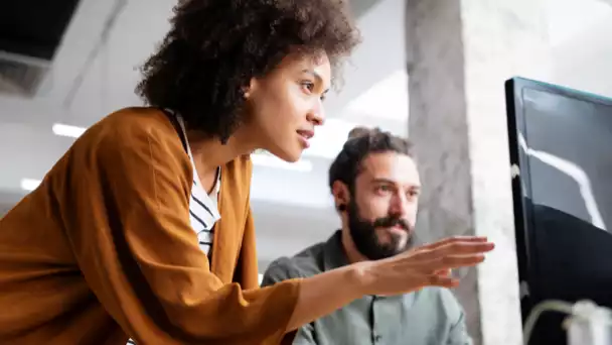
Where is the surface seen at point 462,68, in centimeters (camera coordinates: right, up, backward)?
(38, 26, -166)

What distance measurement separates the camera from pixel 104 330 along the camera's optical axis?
0.79m

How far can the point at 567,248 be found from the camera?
1.01 metres

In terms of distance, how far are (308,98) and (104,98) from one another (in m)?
2.31

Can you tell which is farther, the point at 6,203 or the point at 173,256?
the point at 6,203

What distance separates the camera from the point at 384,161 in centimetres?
145

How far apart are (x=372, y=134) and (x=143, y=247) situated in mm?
874

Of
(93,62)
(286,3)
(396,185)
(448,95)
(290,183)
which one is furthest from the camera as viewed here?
(290,183)

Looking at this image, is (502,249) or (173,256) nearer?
(173,256)

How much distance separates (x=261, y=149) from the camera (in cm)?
96

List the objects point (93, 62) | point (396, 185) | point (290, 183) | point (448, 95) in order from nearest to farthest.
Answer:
1. point (396, 185)
2. point (448, 95)
3. point (93, 62)
4. point (290, 183)

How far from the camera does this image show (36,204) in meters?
0.83

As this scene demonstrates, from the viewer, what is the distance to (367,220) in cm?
139

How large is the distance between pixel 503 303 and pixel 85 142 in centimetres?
106

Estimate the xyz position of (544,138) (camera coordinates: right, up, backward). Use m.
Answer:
(0.36, 0.05, -1.03)

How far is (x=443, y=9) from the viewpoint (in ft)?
5.74

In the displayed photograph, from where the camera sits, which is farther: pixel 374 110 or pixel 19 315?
pixel 374 110

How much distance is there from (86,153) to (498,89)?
1.17 meters

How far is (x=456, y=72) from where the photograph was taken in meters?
1.67

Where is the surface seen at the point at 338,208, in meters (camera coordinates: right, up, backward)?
(0.07, -0.08, -1.50)

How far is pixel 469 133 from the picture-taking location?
5.27 ft

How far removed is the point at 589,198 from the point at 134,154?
717mm

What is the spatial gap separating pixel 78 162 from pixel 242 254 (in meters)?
0.32
